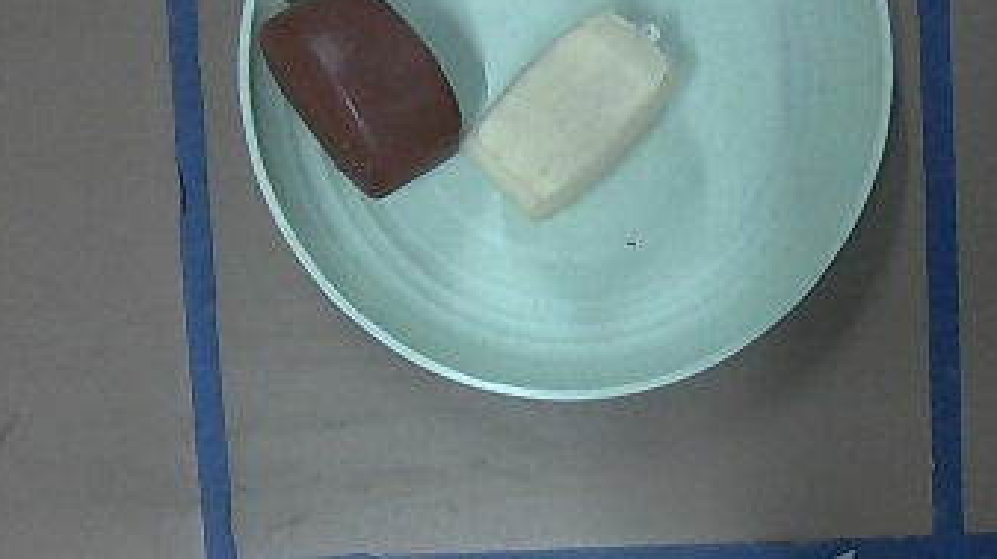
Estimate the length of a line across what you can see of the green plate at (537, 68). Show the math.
Actual span ~ 19.9 cm
Opposite edges: (241, 68), (889, 68)
Span in the image = 889 - 241 = 648 px
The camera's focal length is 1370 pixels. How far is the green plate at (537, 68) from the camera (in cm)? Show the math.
Distance = focal length * actual span / span in the image = 1370 * 19.9 / 648 = 42.1 cm
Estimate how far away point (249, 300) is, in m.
0.451
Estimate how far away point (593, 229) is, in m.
0.443
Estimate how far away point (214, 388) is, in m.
0.453
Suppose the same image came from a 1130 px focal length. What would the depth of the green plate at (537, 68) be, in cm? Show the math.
Distance = focal length * actual span / span in the image = 1130 * 19.9 / 648 = 34.7 cm
